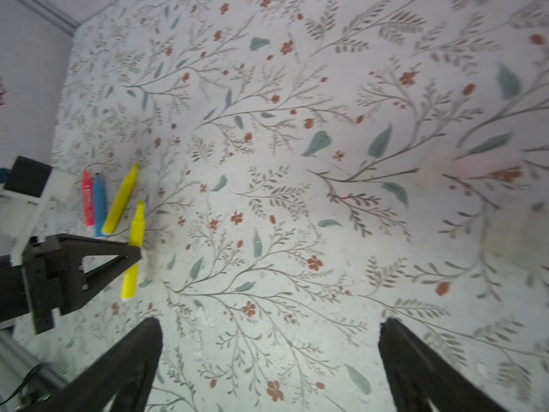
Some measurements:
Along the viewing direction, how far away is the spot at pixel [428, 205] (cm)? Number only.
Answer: 19.1
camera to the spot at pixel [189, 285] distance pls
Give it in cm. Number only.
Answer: 29.4
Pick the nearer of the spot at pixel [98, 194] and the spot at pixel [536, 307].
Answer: spot at pixel [536, 307]
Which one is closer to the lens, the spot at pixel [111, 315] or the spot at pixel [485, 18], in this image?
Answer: spot at pixel [485, 18]
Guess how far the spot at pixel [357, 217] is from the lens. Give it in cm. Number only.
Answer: 21.5
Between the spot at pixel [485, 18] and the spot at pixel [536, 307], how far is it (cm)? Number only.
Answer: 21.1
